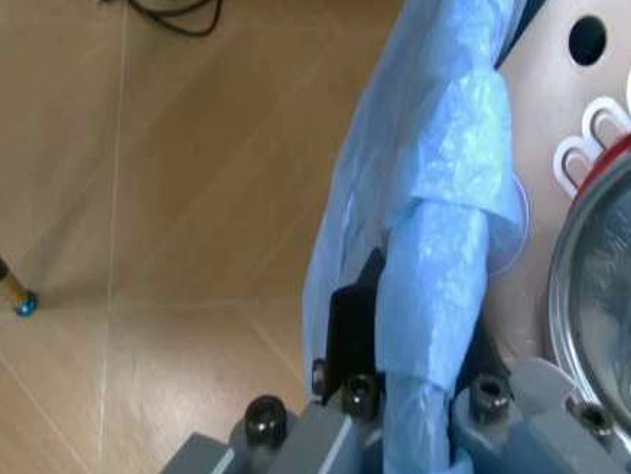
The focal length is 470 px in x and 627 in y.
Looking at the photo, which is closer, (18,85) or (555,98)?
(555,98)

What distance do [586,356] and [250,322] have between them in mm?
659

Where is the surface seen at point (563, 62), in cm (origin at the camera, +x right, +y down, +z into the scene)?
(6.7, -3.5, 12.4)

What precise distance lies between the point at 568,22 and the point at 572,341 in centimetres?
6.6

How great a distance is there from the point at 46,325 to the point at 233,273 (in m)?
0.278

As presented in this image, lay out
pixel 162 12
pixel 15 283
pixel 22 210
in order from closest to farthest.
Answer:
pixel 15 283
pixel 22 210
pixel 162 12

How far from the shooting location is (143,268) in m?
0.767

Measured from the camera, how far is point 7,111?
81.7cm

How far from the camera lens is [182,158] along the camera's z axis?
2.678ft

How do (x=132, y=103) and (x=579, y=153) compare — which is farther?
(x=132, y=103)

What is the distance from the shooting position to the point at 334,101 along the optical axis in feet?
2.829

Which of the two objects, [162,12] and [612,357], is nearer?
[612,357]

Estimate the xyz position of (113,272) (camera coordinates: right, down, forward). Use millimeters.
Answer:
(-313, 43, 762)

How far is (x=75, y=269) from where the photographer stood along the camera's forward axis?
2.496 feet

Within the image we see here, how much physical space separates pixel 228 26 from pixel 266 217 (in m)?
0.282

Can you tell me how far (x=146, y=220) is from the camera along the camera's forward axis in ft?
2.580

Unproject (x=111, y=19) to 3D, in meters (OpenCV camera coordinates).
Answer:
(-0.352, -0.283, 0.872)

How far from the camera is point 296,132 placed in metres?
0.843

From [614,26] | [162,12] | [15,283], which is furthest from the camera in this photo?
[162,12]

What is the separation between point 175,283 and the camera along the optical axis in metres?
0.764

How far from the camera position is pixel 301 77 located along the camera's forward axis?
0.869m

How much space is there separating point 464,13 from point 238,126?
76.4cm

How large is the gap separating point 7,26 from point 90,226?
1.018 feet
